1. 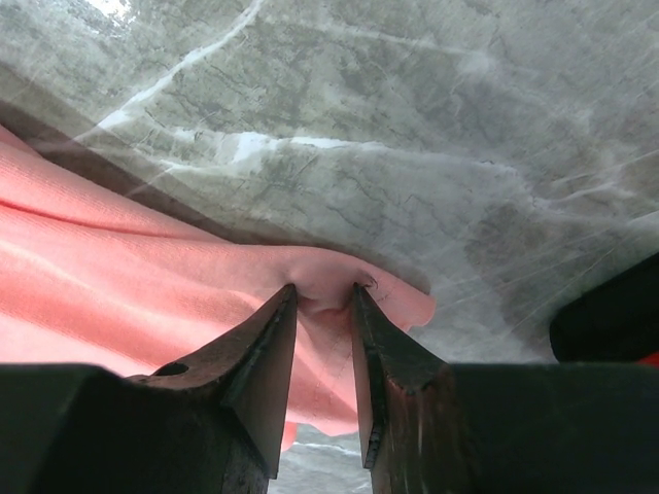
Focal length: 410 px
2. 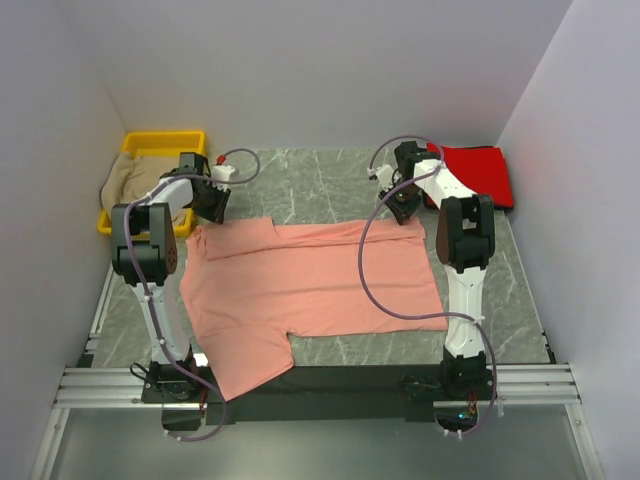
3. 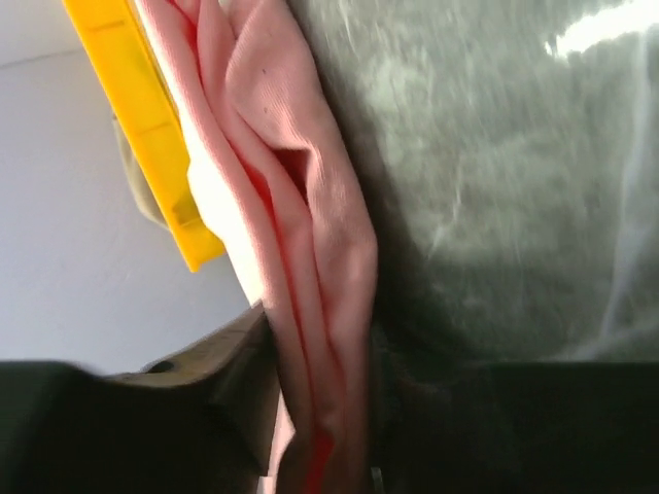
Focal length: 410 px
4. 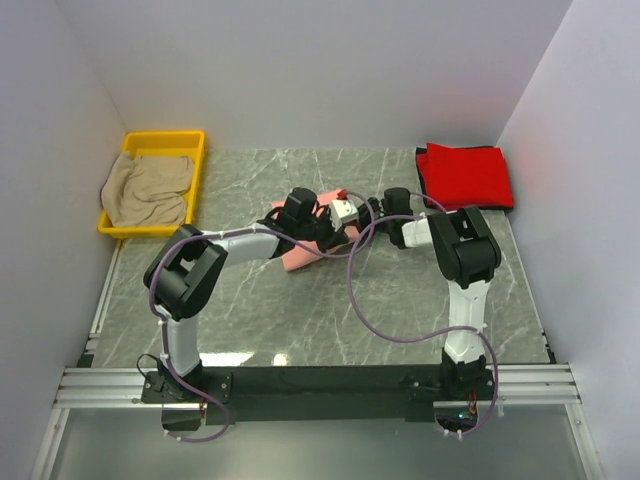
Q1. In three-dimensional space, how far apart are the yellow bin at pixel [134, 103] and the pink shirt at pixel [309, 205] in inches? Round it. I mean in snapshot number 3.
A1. 18

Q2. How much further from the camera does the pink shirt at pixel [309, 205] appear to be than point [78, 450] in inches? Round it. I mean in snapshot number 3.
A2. 3

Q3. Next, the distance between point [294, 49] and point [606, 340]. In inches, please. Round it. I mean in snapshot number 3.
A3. 4

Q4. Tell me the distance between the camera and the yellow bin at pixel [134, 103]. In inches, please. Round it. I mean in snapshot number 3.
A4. 19

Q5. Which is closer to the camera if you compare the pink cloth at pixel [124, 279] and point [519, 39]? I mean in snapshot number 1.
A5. point [519, 39]

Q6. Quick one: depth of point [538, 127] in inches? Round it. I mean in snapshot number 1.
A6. 5

